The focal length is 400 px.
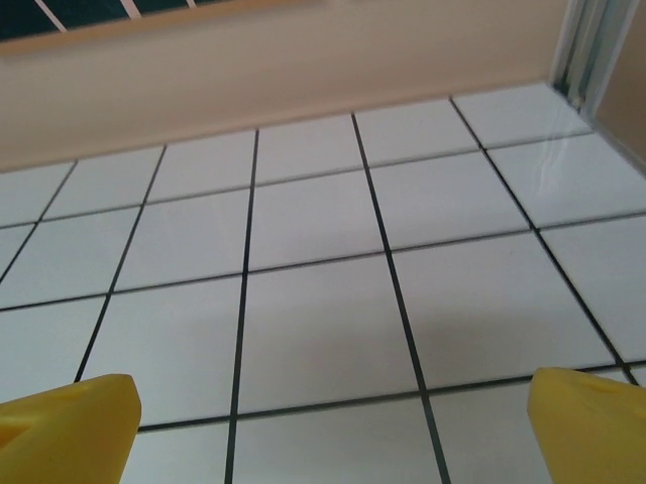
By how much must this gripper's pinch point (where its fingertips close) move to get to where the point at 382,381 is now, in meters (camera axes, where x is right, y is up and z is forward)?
(0.030, -0.038, 0.119)

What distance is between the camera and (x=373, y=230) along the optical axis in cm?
29.2

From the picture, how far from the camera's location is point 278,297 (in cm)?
26.1

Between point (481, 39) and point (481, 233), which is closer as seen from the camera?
point (481, 233)

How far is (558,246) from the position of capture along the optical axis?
259 mm

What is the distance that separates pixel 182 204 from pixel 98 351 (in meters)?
0.143

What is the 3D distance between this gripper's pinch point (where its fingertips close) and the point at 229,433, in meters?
0.137

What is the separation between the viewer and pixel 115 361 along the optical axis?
0.244 meters

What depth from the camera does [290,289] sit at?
0.264 m

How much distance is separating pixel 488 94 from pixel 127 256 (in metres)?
0.373

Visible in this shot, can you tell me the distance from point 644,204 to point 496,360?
17.0 centimetres

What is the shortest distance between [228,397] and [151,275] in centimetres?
12.1

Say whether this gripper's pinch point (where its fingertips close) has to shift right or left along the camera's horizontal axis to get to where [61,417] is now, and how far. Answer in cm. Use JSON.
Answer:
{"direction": "left", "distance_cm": 4.9}

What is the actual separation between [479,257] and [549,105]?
0.214 metres

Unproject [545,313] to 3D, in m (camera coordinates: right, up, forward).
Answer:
(0.128, -0.038, 0.227)

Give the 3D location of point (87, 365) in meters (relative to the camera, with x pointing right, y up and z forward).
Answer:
(-0.146, -0.074, 0.245)

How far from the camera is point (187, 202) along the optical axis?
1.139 feet

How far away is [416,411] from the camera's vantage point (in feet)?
0.654

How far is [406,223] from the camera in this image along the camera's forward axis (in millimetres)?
293

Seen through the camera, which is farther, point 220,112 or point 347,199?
point 220,112

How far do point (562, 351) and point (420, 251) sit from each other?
102mm

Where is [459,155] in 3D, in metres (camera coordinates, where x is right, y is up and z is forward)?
(0.117, 0.077, 0.340)

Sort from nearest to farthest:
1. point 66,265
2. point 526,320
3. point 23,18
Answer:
point 526,320 → point 66,265 → point 23,18

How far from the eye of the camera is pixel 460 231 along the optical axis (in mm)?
279

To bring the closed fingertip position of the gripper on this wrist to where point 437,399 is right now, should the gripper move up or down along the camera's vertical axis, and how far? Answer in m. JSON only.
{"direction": "down", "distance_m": 0.044}

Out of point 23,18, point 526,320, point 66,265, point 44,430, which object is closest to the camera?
point 44,430

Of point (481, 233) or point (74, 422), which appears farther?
point (481, 233)
